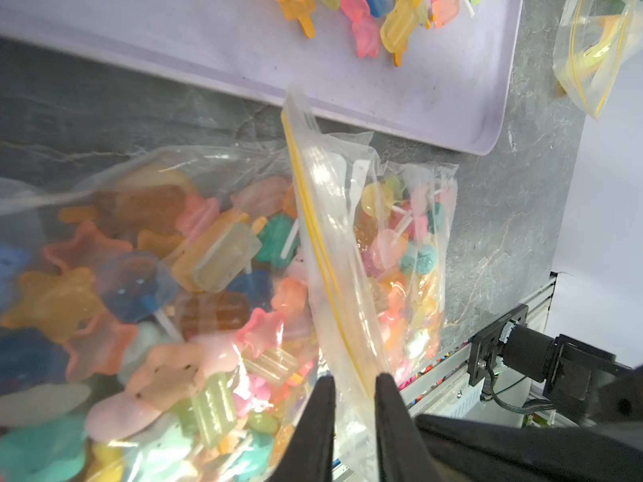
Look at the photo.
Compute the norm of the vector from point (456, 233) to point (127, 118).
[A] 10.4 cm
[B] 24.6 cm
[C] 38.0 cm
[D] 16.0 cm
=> B
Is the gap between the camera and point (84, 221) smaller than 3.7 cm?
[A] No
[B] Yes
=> A
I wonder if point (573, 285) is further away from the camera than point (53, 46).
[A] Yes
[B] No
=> A
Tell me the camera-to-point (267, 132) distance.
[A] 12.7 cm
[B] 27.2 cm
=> A
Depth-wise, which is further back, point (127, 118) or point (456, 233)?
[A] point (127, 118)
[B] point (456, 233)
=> B
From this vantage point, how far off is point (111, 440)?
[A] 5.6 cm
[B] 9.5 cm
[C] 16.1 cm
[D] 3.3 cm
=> B
